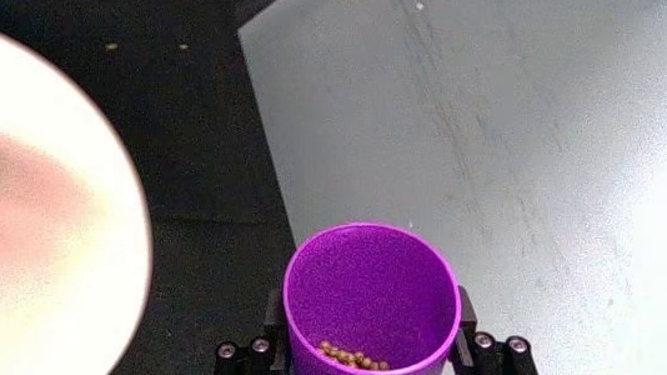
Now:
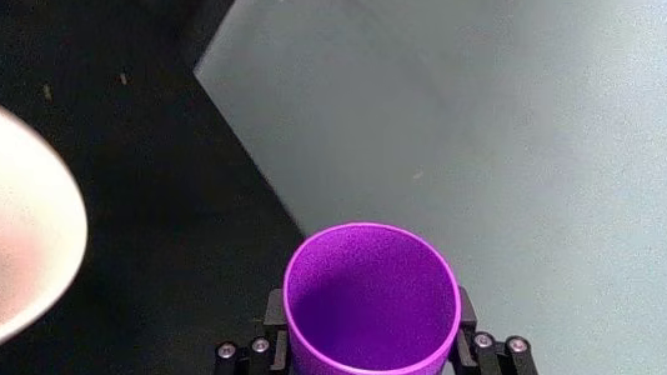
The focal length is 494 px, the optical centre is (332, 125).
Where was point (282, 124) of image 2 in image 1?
[298, 118]
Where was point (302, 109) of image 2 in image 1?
[323, 112]
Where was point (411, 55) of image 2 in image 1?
[450, 108]
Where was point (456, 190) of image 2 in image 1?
[441, 254]
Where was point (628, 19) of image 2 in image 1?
out of view
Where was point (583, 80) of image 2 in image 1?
[605, 205]
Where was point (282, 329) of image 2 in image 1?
on the gripper
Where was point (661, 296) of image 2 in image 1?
out of view
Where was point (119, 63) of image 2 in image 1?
[183, 23]
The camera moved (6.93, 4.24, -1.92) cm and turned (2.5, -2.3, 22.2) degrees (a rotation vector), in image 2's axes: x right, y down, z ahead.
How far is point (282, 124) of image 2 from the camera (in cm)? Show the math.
In image 1: (298, 118)
Lens distortion: small
Without the rotation = (298, 118) rotated by (-2.5, 2.3, -22.2) degrees = (321, 149)
Parallax in x = 321 - 282 = 39 px
Pixels from centre = 321 - 332 = -11 px
Depth = (focal length * move right - pixels from centre * move ahead) / parallax = (494 * 6.93 - (-11) * (-1.92)) / 39 = (3423.42 - 21.12) / 39 = 3402.3 / 39 = 87.2 cm
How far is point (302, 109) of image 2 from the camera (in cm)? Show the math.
In image 1: (323, 112)
Lens distortion: small
Without the rotation = (323, 112) rotated by (-2.5, 2.3, -22.2) degrees = (342, 134)
Parallax in x = 342 - 302 = 40 px
Pixels from centre = 342 - 332 = 10 px
Depth = (focal length * move right - pixels from centre * move ahead) / parallax = (494 * 6.93 - 10 * (-1.92)) / 40 = (3423.42 - (-19.2)) / 40 = 3442.62 / 40 = 86.1 cm
